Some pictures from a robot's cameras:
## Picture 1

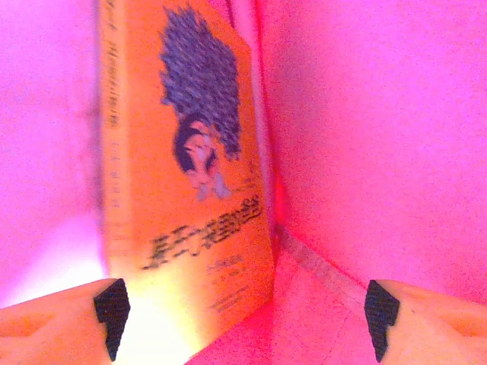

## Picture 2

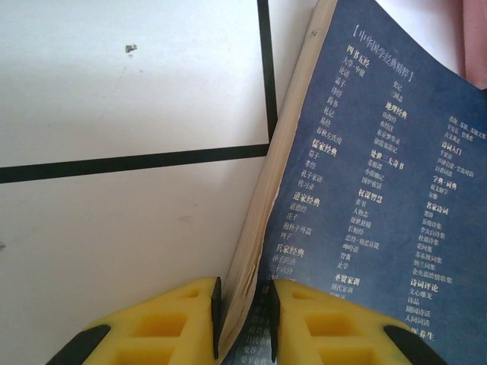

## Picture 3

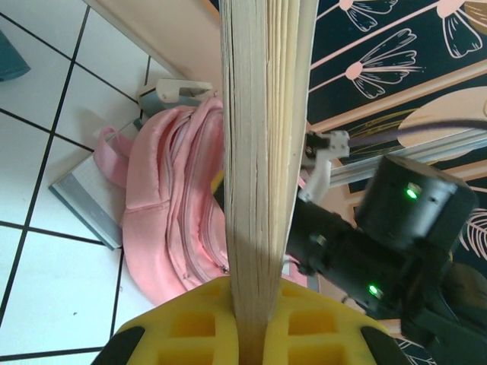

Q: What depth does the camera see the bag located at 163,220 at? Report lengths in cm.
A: The depth is 30.9cm.
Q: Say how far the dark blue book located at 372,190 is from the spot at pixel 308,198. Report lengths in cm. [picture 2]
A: ~2.5cm
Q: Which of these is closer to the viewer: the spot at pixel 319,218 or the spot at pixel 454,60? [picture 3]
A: It's the spot at pixel 319,218.
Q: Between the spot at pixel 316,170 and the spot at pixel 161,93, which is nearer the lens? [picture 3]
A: The spot at pixel 316,170 sits closer.
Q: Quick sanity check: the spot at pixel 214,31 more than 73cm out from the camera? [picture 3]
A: No
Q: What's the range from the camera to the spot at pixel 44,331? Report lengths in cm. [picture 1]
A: Around 6.2cm.
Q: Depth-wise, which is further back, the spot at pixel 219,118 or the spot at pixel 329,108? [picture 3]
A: The spot at pixel 329,108 lies farther out.
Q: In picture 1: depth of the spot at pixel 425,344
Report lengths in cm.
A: The camera is 6.6cm from the spot at pixel 425,344.
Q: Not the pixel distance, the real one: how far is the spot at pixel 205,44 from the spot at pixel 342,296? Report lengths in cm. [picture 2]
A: Just about 9.1cm.
